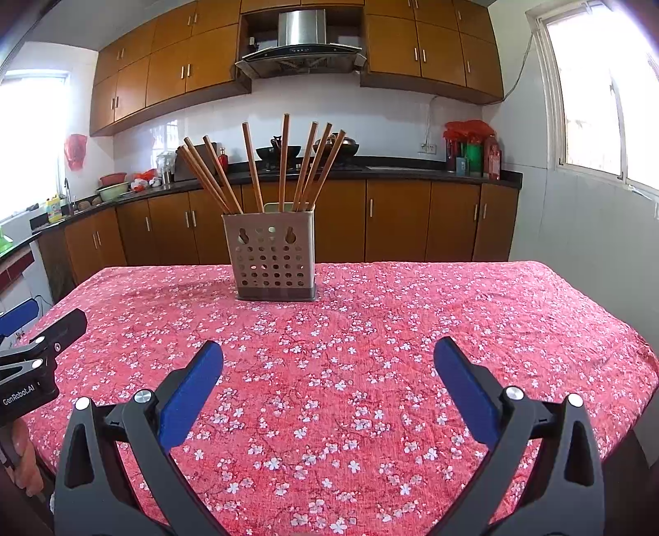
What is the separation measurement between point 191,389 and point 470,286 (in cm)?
47.7

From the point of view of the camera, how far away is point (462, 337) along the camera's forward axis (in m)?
0.294

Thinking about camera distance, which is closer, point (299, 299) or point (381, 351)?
point (381, 351)

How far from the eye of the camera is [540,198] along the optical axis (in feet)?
3.988

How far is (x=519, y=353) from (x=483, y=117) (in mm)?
2346

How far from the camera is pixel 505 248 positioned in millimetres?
1610

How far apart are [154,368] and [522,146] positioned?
2.176 meters

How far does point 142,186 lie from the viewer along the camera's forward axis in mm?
1752

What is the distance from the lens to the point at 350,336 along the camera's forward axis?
1.041ft

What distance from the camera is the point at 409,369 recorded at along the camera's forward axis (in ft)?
0.839

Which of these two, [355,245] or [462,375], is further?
[355,245]

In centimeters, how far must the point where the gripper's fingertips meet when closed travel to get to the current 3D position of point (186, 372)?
7.4

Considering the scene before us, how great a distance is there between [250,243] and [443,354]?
0.315 meters

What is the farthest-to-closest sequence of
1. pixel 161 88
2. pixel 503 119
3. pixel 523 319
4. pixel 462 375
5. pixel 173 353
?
1. pixel 503 119
2. pixel 161 88
3. pixel 523 319
4. pixel 173 353
5. pixel 462 375

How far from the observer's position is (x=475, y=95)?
142.3cm

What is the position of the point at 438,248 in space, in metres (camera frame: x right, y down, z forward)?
(0.745, -0.136, 1.619)

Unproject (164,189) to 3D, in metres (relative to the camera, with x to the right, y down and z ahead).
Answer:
(-1.194, -0.571, 1.499)

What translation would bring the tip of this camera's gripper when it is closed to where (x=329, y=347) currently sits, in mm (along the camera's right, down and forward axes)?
(0, 59, 167)

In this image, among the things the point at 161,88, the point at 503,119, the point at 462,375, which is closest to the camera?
the point at 462,375

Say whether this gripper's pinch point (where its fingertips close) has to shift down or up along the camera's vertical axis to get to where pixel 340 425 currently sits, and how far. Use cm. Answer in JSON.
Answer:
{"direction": "down", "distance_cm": 10.5}

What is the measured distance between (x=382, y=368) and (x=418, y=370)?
0.132 ft

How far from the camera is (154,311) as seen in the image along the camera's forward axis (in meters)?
0.355

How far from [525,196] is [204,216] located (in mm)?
2244

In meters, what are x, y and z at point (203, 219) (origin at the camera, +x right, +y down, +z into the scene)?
(-0.830, -0.319, 1.516)

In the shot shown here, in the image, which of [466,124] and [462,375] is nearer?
[462,375]

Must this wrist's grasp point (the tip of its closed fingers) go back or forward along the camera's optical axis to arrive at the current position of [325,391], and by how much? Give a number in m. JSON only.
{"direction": "forward", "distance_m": 0.106}

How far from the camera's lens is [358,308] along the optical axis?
37.8 cm
